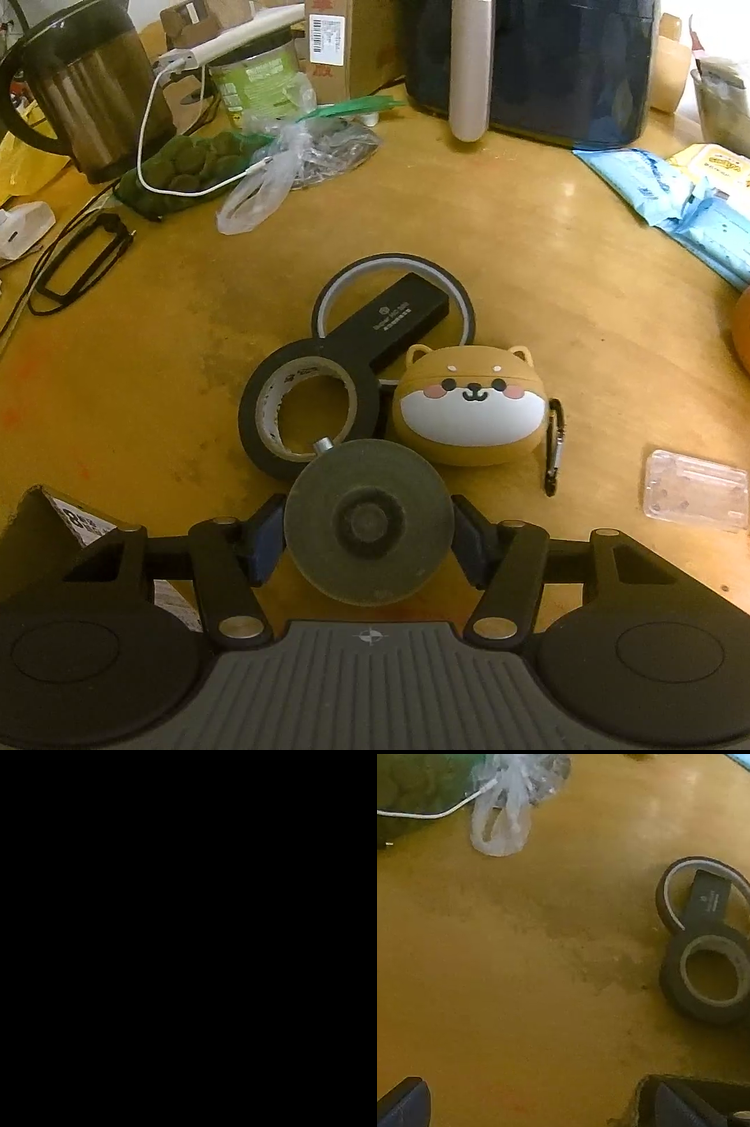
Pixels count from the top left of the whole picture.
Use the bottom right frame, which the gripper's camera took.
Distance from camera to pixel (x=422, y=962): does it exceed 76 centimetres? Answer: Nope.
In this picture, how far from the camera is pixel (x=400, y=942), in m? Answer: Around 0.366 metres.
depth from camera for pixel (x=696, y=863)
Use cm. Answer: The depth is 41.1 centimetres.
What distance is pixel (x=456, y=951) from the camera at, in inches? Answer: Looks like 14.4 inches.
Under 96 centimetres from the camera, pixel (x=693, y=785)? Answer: Yep.
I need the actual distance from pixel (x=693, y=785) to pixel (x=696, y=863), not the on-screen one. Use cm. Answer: ~15.2 centimetres
